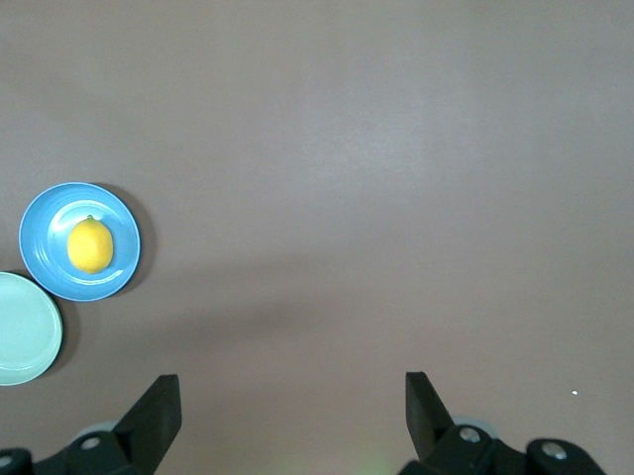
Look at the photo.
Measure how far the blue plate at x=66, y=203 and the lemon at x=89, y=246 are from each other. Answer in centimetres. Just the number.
10.7
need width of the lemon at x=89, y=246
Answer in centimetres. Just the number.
6.9
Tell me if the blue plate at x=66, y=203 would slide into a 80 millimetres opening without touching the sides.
nope
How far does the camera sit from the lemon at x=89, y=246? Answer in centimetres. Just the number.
58.9
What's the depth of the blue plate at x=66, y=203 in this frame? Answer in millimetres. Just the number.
634
